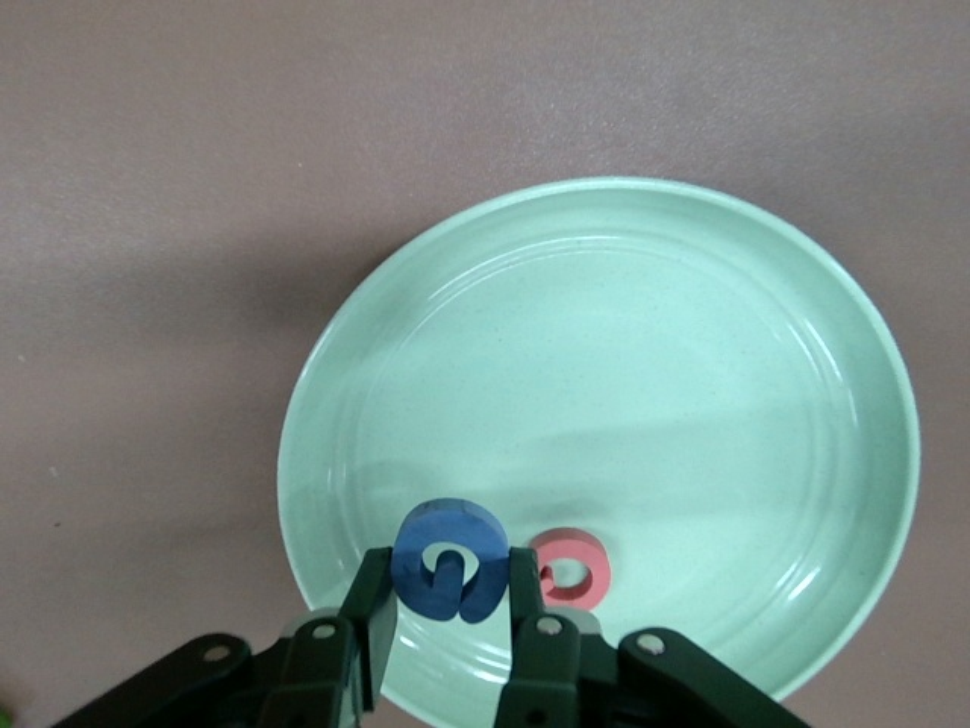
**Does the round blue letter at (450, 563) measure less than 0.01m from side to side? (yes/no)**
no

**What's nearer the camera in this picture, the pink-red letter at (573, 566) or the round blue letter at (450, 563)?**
the round blue letter

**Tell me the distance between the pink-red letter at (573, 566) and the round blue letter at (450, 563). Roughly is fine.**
7cm

